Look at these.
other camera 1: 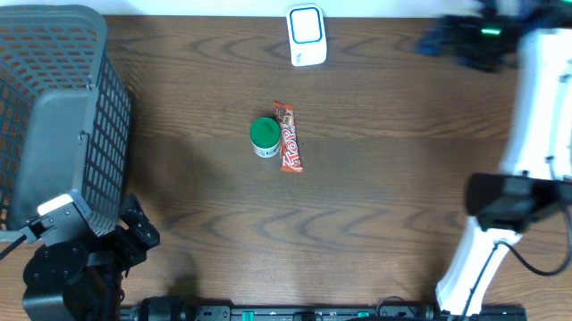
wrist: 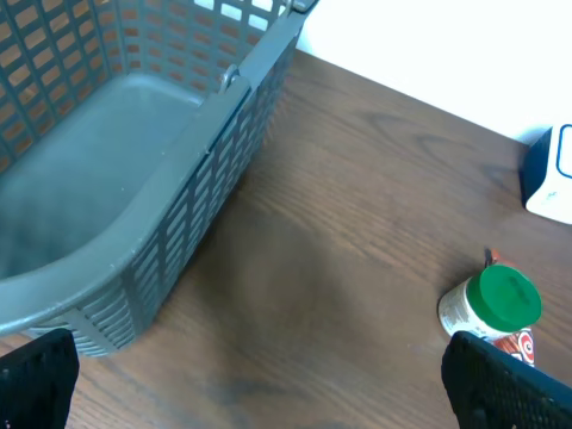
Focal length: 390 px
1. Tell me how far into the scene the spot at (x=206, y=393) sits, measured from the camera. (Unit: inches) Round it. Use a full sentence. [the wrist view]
Relative to the camera, the spot at (x=206, y=393) sits at a depth of 15 inches.
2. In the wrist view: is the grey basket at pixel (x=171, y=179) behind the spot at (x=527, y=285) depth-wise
no
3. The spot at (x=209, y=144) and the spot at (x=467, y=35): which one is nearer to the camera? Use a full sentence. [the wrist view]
In the depth comparison of the spot at (x=209, y=144) and the spot at (x=467, y=35), the closer one is the spot at (x=209, y=144).
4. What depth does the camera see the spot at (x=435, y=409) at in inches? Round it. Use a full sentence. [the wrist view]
The distance from the camera to the spot at (x=435, y=409) is 16 inches.
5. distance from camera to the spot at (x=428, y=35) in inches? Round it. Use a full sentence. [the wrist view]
The spot at (x=428, y=35) sits 24 inches from the camera.
